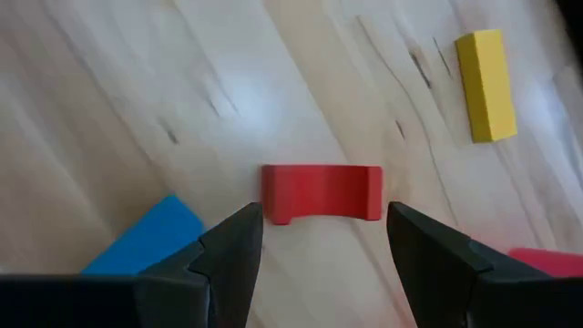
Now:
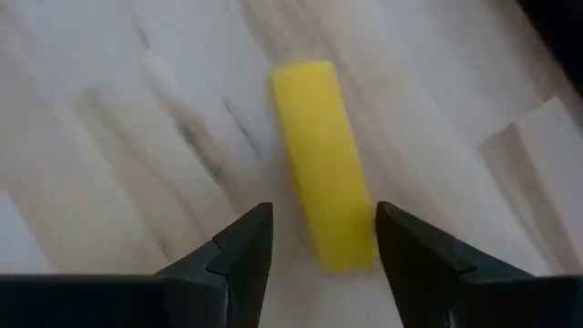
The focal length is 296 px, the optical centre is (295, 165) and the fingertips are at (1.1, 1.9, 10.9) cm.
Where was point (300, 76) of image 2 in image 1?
[484, 35]
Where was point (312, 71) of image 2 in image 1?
[490, 33]
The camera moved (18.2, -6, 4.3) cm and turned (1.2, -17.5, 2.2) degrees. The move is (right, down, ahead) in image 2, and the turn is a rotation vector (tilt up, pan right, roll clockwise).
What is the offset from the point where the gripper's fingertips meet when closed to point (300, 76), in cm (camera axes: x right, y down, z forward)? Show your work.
In image 1: (484, 35)
Lens distortion: small
Corrected for the turn = (484, 35) rotated by (-1.2, 17.5, -2.2) degrees = (637, -7)
Shift in x = 637 − 300 = 337 px
Pixels from centre = 637 − 295 = 342 px
Depth = (focal length × move right − pixels from centre × move ahead) ÷ shift = (296 × 18.2 − 342 × 4.3) ÷ 337 = (5387.2 − 1470.6) ÷ 337 = 3916.6 ÷ 337 = 11.6 cm
Right of the camera = (x − centre x) × depth ÷ focal length = (300 − 295) × 11.6 ÷ 296 = 0.2 cm
Down from the camera = (y − centre y) × depth ÷ focal length = (76 − 165) × 11.6 ÷ 296 = -3.5 cm
Offset = (right, down, depth) − fingertips = (0.2, -3.5, 11.6) − (1.1, 1.9, 10.9) = (-0.9, -5.4, 0.7) cm
Between the fingers? no
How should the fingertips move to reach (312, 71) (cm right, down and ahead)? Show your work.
In image 1: (490, 33)
Lens distortion: small
Corrected for the turn = (490, 33) rotated by (-1.2, 17.5, -2.2) degrees = (647, -12)
Shift in x = 647 − 312 = 335 px
Pixels from centre = 647 − 295 = 352 px
Depth = (focal length × move right − pixels from centre × move ahead) ÷ shift = (296 × 18.2 − 352 × 4.3) ÷ 335 = (5387.2 − 1513.6) ÷ 335 = 3873.6 ÷ 335 = 11.6 cm
Right of the camera = (x − centre x) × depth ÷ focal length = (312 − 295) × 11.6 ÷ 296 = 0.7 cm
Down from the camera = (y − centre y) × depth ÷ focal length = (71 − 165) × 11.6 ÷ 296 = -3.7 cm
Offset = (right, down, depth) − fingertips = (0.7, -3.7, 11.6) − (1.1, 1.9, 10.9) = (-0.4, -5.6, 0.7) cm
Between the fingers? no
